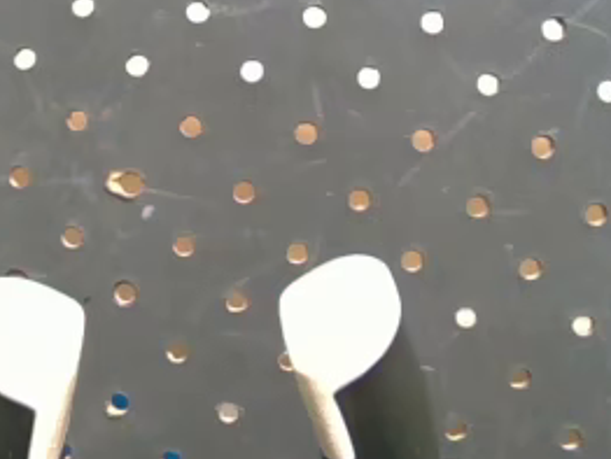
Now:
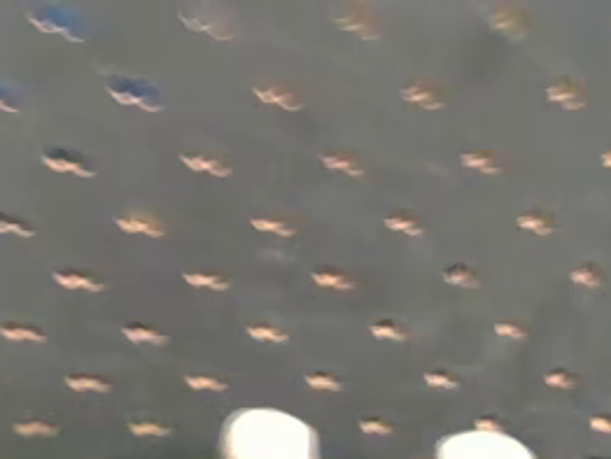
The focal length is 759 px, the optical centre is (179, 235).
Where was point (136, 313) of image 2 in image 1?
out of view
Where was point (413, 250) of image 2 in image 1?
out of view
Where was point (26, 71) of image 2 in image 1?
out of view
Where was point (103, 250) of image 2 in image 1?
out of view
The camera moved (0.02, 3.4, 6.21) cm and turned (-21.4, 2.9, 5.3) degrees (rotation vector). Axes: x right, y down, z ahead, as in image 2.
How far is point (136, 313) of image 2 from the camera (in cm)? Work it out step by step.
Same point in image 1: out of view, so can't triangulate
Estimated depth ≈ 15.7 cm
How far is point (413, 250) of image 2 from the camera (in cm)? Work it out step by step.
Same point in image 1: out of view, so can't triangulate
Estimated depth ≈ 15.0 cm
